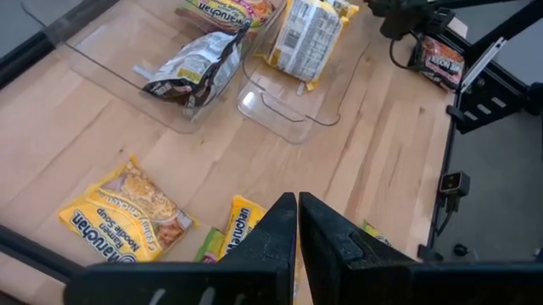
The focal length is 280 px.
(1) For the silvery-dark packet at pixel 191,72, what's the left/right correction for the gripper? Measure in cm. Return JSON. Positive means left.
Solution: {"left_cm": 12.2}
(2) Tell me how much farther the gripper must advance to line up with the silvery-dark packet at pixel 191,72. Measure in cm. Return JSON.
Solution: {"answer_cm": 28.6}
